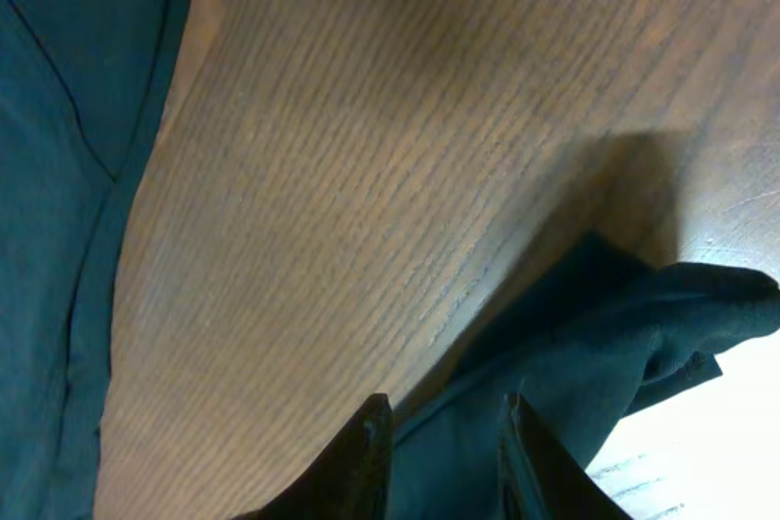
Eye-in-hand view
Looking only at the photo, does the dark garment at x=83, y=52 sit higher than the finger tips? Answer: Yes.
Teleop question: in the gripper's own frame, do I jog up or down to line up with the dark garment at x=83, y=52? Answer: Go up.
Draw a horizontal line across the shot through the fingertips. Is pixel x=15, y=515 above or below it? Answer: In the shot, pixel x=15, y=515 is below the fingertips.
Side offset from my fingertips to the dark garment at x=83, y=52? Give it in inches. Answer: About 5.6in left, I think.
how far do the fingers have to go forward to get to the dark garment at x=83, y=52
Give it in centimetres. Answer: Looks like 12.3cm.
